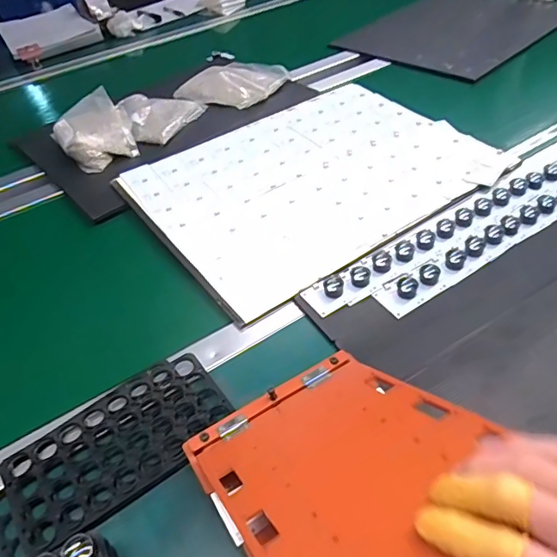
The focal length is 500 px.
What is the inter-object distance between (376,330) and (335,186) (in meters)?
0.261

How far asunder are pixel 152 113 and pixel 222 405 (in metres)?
0.604

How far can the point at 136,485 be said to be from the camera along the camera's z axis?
1.387 feet

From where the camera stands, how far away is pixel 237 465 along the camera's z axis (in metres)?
0.363

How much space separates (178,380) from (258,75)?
2.192 ft

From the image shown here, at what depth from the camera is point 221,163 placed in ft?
2.481

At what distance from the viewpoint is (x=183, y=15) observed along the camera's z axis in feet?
4.381

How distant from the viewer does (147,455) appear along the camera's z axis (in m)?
0.437

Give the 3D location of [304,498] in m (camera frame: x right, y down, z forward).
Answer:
(0.016, 0.135, 0.306)

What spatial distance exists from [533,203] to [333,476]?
469 mm

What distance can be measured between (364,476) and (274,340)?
0.755ft

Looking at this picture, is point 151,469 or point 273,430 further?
point 151,469

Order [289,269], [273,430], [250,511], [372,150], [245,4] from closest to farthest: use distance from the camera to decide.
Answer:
[250,511], [273,430], [289,269], [372,150], [245,4]

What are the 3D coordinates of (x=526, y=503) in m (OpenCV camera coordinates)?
(0.107, 0.097, 0.214)

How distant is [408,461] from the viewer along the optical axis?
30.2cm

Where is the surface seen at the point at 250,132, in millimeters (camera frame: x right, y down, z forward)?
(-46, -241, 820)

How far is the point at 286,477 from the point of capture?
12.96 inches

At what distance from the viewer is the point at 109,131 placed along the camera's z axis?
801mm

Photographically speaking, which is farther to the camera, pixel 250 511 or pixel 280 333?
pixel 280 333

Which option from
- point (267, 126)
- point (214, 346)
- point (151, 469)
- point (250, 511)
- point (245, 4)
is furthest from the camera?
point (245, 4)

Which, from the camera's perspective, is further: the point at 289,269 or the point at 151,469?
the point at 289,269

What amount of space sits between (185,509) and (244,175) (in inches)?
18.64

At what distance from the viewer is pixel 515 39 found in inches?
42.02
